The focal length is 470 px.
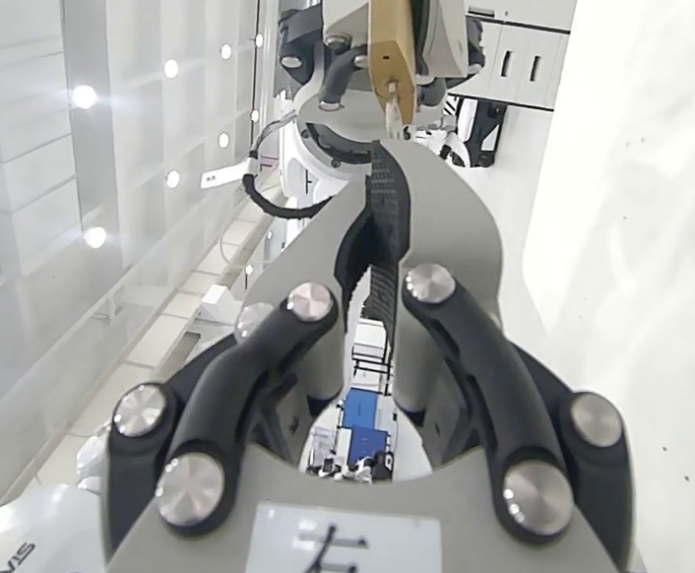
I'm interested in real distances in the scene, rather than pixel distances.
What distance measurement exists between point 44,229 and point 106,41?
222.6 centimetres

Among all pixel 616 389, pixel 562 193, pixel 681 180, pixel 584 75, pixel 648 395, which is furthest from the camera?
pixel 562 193

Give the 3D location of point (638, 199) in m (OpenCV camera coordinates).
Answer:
(0.237, -0.068, 0.361)

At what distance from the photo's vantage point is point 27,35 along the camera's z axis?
4.059 metres

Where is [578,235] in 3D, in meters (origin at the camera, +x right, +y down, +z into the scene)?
(0.245, -0.052, 0.479)

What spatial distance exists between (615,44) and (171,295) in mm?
7728

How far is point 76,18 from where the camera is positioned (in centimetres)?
451.3

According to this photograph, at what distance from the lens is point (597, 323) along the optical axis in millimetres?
435

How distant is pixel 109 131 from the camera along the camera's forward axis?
529.0cm

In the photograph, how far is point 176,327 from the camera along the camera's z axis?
721.8cm

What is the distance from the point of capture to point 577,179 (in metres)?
0.483

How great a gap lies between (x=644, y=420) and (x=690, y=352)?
0.078 meters

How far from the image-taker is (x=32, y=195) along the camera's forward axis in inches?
190.14

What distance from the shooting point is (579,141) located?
1.568 ft

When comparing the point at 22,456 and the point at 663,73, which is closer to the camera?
the point at 663,73

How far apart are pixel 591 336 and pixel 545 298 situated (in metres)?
0.132

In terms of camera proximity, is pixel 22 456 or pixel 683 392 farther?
pixel 22 456

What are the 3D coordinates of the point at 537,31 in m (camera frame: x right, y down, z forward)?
(0.793, -1.010, 1.684)

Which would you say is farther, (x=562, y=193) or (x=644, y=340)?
(x=562, y=193)

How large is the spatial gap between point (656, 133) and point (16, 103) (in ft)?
18.092

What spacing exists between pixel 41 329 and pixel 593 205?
6.290 meters

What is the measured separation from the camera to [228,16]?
6464mm

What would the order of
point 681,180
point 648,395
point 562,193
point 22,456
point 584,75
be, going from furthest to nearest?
point 22,456, point 562,193, point 584,75, point 648,395, point 681,180
